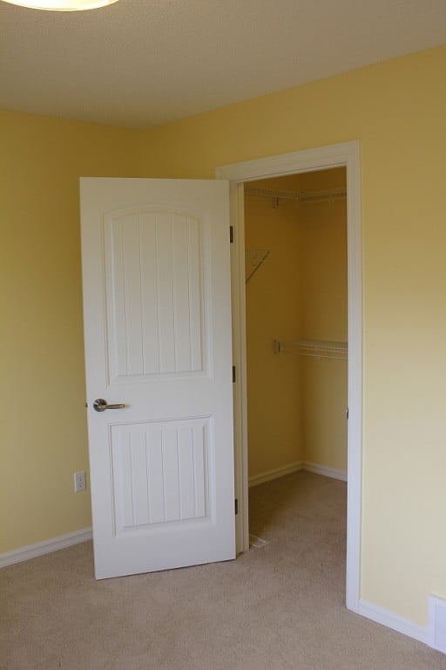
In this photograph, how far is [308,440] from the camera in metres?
4.75

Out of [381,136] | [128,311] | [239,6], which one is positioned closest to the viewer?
[239,6]

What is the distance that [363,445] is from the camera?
8.87 feet

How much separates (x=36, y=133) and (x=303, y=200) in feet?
6.73

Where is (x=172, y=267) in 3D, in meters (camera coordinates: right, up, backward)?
(-0.26, 0.35, -3.09)

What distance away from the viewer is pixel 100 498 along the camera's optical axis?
10.2 ft

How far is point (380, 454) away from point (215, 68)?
1.81m

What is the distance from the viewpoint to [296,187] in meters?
4.57

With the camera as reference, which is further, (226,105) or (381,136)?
(226,105)

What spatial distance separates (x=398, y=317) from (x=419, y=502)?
0.78 m

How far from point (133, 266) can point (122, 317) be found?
0.26m

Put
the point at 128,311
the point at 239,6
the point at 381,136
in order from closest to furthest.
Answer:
1. the point at 239,6
2. the point at 381,136
3. the point at 128,311

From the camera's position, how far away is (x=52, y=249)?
3393 millimetres

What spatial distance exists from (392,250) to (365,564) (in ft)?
4.64

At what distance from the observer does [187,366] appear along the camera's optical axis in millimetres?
3145

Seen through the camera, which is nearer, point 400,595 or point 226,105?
point 400,595

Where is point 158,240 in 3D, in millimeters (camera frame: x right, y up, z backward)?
(-326, 481, -3072)

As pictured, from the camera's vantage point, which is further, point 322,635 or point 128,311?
point 128,311

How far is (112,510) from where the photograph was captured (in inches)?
122

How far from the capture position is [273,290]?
177 inches

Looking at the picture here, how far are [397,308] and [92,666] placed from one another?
1.91 m

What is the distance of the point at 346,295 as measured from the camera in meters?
4.36

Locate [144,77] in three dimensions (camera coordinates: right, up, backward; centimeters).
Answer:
(-35, 114, -268)
